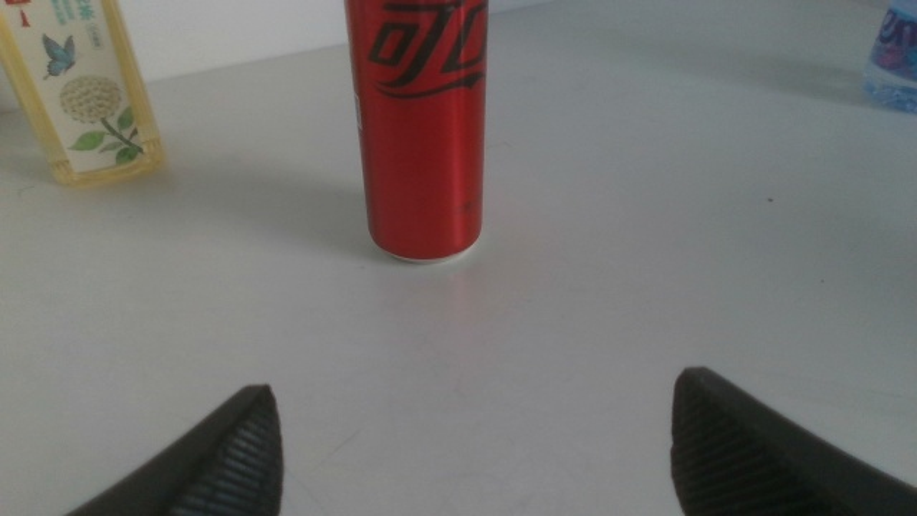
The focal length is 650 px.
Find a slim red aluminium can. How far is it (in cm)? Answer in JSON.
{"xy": [419, 37], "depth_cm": 23.5}
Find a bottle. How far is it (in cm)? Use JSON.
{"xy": [65, 45], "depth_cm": 32.5}
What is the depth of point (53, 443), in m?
0.215
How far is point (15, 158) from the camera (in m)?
0.397
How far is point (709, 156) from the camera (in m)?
0.393
